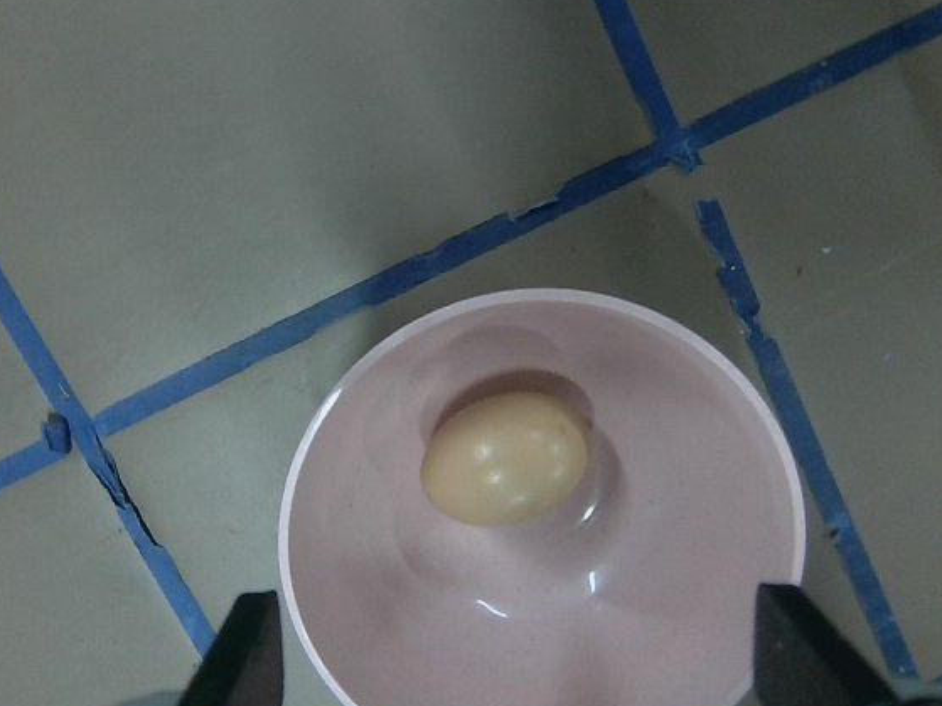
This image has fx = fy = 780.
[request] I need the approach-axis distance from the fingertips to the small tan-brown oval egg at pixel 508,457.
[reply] The small tan-brown oval egg at pixel 508,457 is 3.4 inches ahead.
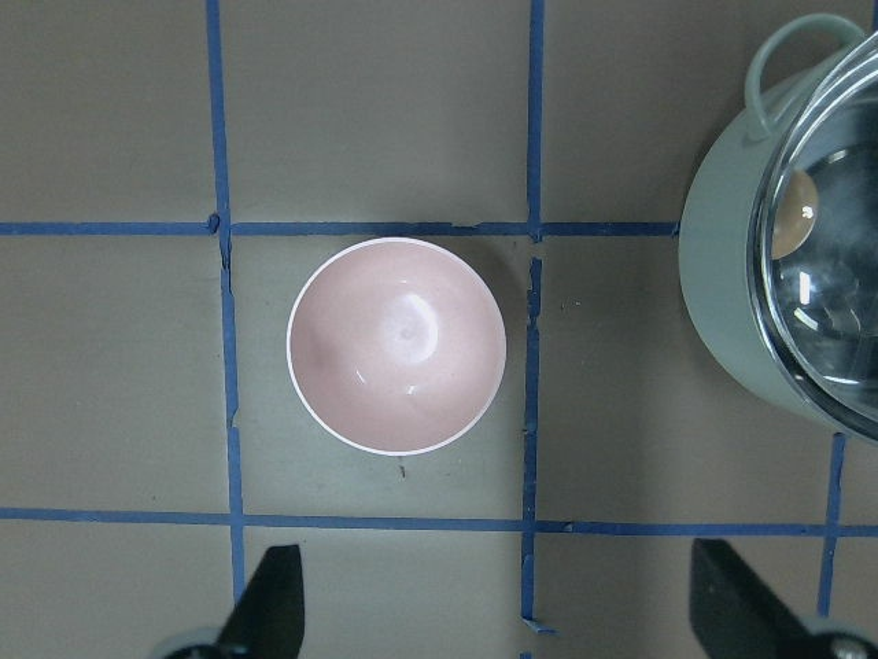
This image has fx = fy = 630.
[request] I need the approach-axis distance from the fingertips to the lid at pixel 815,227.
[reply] The lid at pixel 815,227 is 11.3 inches ahead.
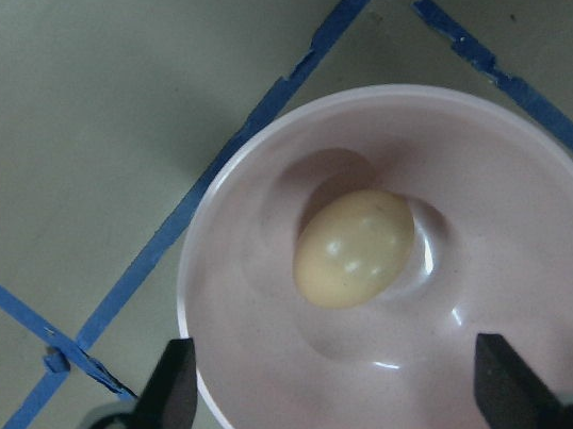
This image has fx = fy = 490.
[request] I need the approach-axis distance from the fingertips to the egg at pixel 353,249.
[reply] The egg at pixel 353,249 is 1.4 inches ahead.
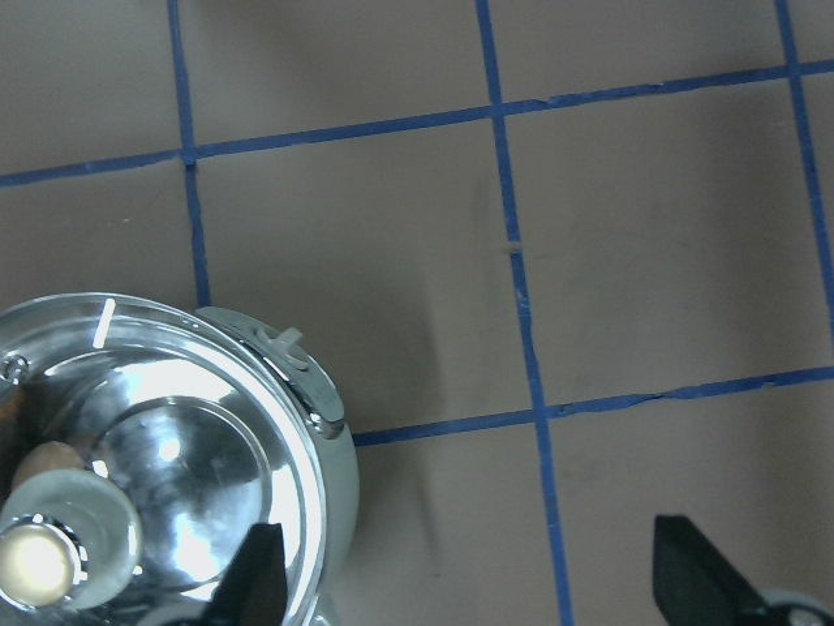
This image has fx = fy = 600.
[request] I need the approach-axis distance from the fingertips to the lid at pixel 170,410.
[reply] The lid at pixel 170,410 is 9.9 inches ahead.
